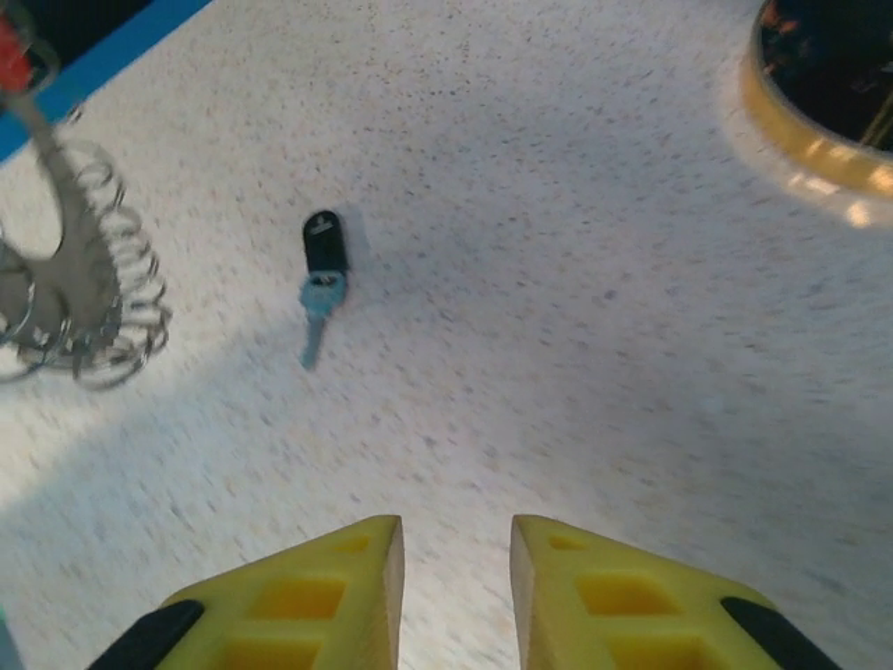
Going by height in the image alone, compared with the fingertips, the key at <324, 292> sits higher.
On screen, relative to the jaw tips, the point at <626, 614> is lower.
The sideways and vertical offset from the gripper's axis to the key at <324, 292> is 3in to the left and 1in down.
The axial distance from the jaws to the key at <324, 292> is 8in.
